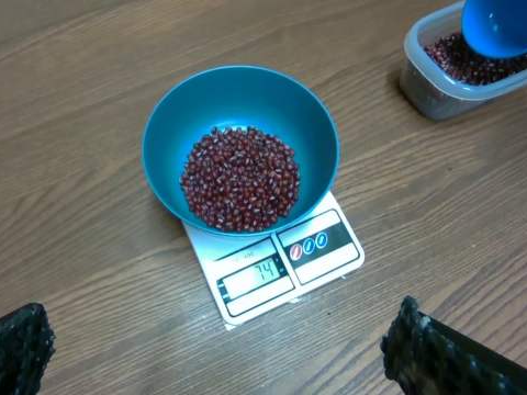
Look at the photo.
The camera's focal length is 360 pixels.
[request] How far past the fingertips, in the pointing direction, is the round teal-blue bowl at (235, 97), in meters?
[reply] 0.299 meters
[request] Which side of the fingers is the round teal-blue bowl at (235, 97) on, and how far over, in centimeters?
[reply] Right 1.0 centimeters
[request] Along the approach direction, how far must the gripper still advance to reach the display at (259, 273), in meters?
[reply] 0.206 meters
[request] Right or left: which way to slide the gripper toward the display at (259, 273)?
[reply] Right
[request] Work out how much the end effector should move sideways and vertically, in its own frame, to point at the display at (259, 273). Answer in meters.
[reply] Right 0.033 meters / down 0.144 meters
